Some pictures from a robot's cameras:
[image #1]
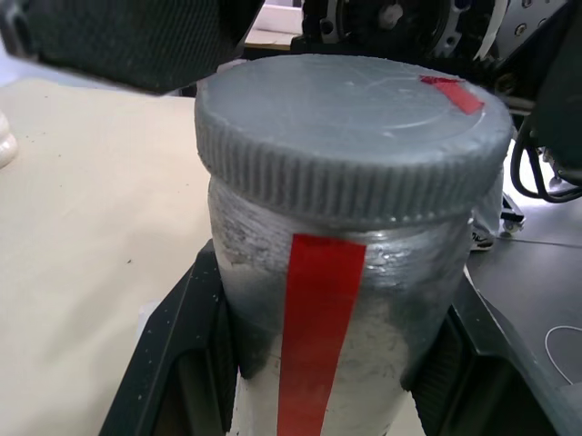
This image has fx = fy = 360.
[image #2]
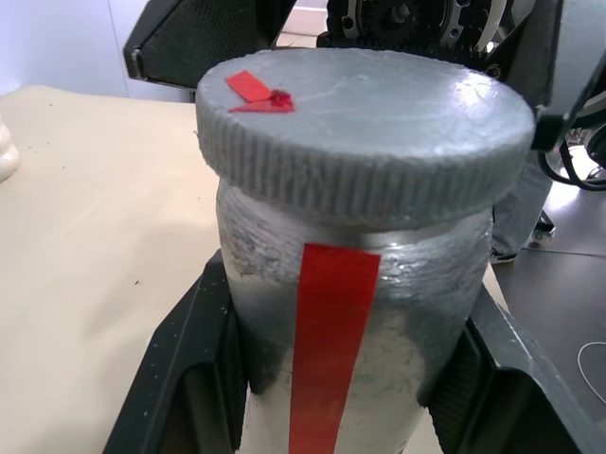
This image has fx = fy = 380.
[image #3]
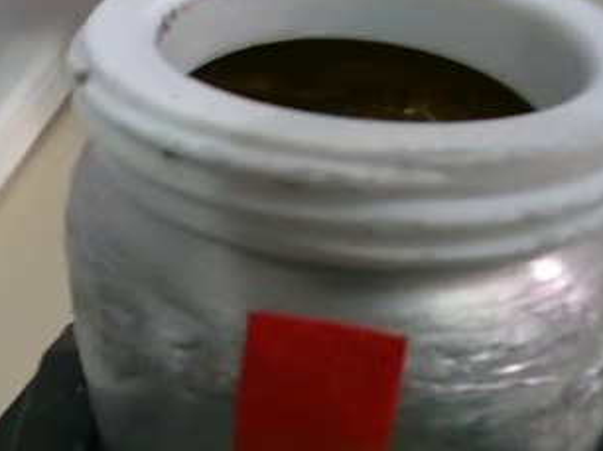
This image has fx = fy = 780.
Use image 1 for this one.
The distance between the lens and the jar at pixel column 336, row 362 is 61 mm.
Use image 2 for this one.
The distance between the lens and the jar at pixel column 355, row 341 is 56 mm.
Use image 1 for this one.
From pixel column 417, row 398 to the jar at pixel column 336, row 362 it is 26 mm.
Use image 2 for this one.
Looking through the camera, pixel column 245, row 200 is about 55 mm away.
